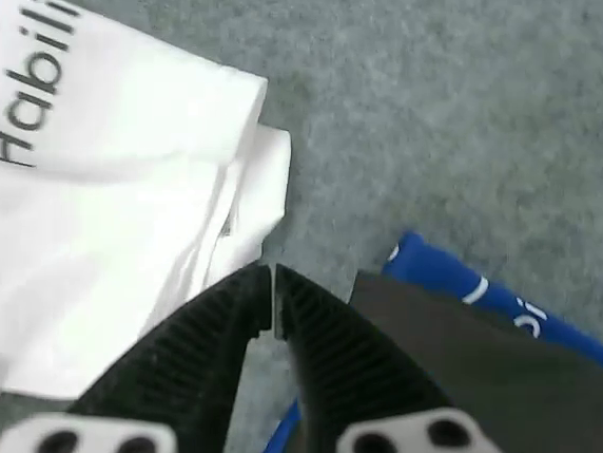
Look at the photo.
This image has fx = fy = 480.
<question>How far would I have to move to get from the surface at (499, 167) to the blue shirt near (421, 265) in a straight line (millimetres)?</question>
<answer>64</answer>
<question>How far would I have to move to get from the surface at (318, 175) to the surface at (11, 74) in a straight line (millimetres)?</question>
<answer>129</answer>
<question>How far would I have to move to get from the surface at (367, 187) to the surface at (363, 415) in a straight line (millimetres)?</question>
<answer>142</answer>
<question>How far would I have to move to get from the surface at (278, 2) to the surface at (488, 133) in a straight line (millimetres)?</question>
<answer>112</answer>
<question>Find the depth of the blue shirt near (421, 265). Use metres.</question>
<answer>0.208</answer>
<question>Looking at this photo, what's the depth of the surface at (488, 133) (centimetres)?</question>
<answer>22.4</answer>
